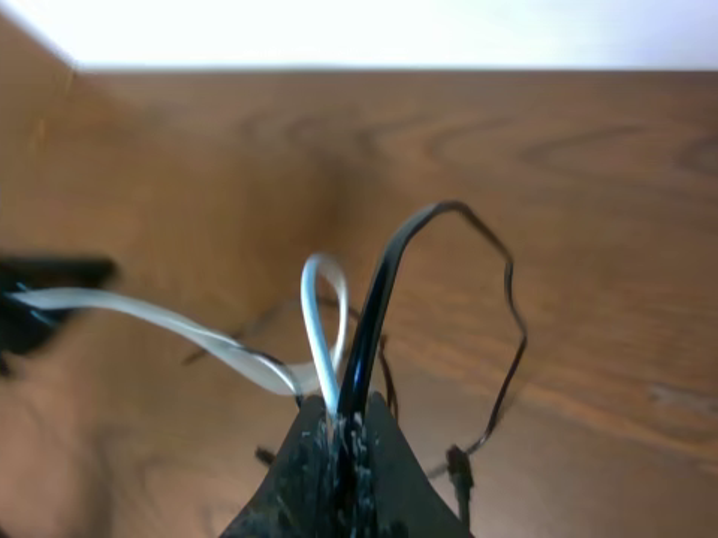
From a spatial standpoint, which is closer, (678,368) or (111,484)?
(678,368)

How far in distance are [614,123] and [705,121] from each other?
0.07 m

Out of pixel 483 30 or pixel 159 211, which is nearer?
pixel 483 30

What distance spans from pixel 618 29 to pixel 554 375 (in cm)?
32.5

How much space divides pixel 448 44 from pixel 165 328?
49.3 cm

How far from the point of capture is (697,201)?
438mm

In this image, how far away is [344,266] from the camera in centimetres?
55.4

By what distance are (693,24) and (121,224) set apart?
73.9 cm

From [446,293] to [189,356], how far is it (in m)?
0.33

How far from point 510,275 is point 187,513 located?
43.1cm

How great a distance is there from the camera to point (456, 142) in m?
0.55

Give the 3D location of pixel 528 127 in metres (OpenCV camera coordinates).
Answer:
(0.179, -0.150, 0.523)

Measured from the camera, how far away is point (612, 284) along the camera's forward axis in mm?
441

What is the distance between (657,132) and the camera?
0.47 m

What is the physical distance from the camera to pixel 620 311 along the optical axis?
0.43m

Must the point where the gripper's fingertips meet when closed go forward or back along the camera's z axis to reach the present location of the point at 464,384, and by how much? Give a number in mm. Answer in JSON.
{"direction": "forward", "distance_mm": 366}

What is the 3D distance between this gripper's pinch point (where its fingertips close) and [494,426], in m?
0.38

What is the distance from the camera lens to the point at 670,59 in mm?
471

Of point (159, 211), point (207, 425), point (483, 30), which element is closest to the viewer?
point (483, 30)

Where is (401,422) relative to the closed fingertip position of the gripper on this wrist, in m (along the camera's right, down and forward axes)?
(0.046, 0.113, 0.376)

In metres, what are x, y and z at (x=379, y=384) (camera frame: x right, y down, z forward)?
(0.020, 0.117, 0.493)

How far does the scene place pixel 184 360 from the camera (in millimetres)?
597

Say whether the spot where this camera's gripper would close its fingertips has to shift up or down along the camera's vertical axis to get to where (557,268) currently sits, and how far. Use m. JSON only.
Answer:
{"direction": "up", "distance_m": 0.035}

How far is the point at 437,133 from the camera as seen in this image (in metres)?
0.56

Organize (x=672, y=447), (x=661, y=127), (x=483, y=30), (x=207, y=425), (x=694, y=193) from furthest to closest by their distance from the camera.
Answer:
(x=207, y=425), (x=483, y=30), (x=661, y=127), (x=694, y=193), (x=672, y=447)

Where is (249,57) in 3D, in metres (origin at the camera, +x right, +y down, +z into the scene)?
(-0.164, -0.315, 0.710)

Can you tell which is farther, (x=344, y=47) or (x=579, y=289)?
(x=344, y=47)
